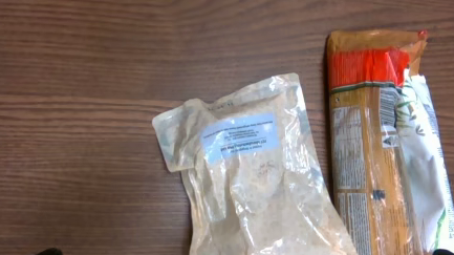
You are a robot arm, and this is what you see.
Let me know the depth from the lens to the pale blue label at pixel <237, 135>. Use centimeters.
30.6 cm
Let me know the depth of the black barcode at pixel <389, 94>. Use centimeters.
31.0 cm
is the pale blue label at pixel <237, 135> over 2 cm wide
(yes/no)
yes
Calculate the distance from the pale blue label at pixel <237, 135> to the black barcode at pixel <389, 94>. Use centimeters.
14.4 cm
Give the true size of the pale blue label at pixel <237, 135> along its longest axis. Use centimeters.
7.2 cm
